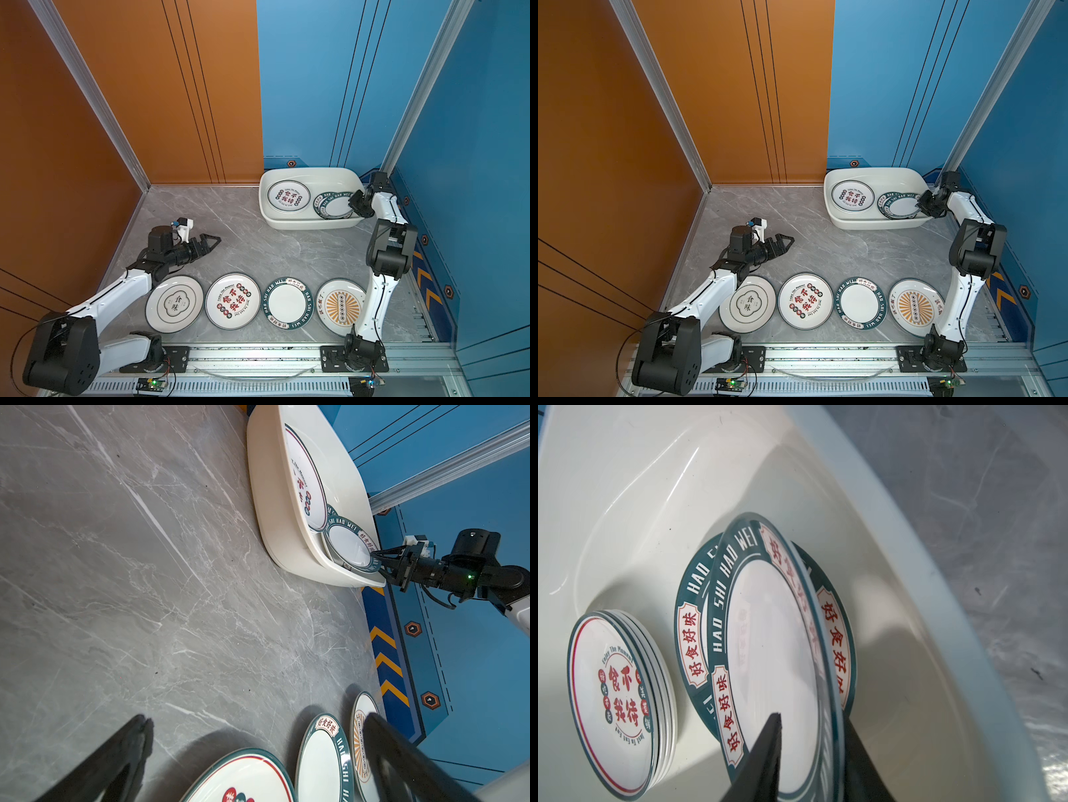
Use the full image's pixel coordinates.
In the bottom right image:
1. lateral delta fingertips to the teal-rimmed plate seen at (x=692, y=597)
10.3cm left.
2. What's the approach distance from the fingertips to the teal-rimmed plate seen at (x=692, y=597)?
12.3cm.
